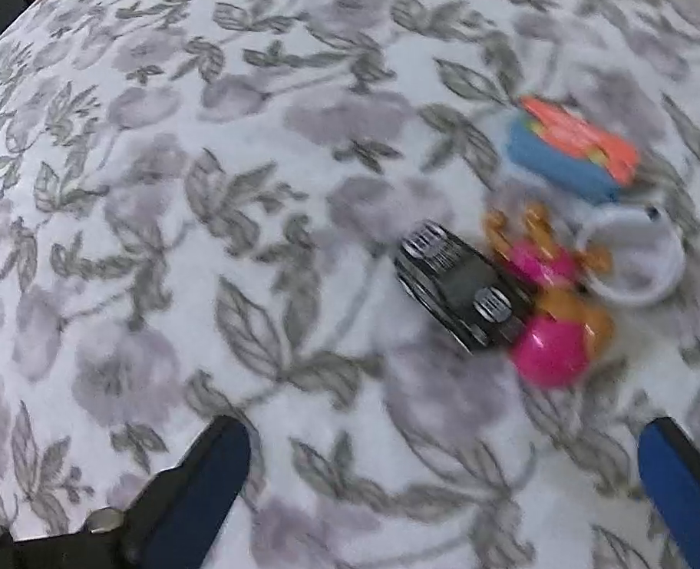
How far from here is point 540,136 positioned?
0.727ft

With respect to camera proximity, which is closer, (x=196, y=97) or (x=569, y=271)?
(x=569, y=271)

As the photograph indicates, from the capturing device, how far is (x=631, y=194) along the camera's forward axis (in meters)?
0.22

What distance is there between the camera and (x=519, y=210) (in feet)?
0.75

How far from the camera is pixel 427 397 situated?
201mm

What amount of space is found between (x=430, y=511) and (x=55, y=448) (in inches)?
8.13

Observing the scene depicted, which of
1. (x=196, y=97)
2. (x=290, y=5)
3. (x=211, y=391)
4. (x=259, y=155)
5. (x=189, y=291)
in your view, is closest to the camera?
(x=211, y=391)

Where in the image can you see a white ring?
(635,256)

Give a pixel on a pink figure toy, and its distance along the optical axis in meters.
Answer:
[551,329], 0.166 meters

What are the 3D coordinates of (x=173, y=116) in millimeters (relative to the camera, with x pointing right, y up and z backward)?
(-125, 113, -295)

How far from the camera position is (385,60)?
28.5 cm

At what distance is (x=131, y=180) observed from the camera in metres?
0.28

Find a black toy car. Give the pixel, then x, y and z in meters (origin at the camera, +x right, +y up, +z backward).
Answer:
(463, 298), at (0.042, -0.005, -0.173)

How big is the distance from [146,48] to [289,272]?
0.870 ft

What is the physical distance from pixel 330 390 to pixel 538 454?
9.7 centimetres

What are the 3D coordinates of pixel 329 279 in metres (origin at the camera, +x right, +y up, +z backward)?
(-0.010, 0.003, -0.229)

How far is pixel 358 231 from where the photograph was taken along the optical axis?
0.24 meters

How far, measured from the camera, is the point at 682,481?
0.235ft

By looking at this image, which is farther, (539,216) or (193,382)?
(193,382)

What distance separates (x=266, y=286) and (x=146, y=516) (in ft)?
0.54
